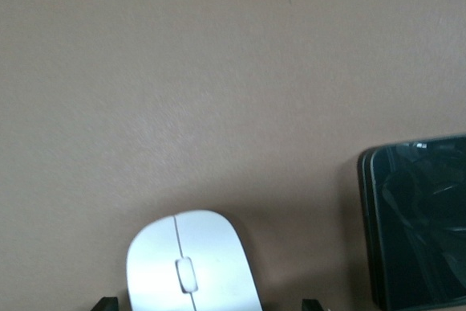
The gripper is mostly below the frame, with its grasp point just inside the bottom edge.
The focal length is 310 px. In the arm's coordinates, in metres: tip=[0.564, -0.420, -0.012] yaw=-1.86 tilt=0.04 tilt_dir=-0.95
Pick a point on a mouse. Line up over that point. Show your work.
Mouse: at (199, 301)
Spot straight below the gripper: (210, 306)
Offset right in the picture ~ -0.003 m
Offset up in the picture ~ 0.015 m
Picture right, in the arm's axes = (cos(yaw), sin(yaw)) = (cos(-1.86), sin(-1.86)) = (-0.285, -0.958)
Picture up, in the arm's axes = (-sin(yaw), cos(yaw)) = (0.958, -0.285)
Move = offset right * picture right + offset up * picture up = -0.003 * (-0.285, -0.958) + 0.015 * (0.958, -0.285) = (0.015, -0.001) m
New position = tip + move = (0.564, -0.420) + (0.015, -0.001) = (0.579, -0.421) m
Length of the move = sqrt(0.015**2 + (-0.001)**2) = 0.015 m
Lined up before moving (within 0.02 m)? 0.015 < 0.02, so yes
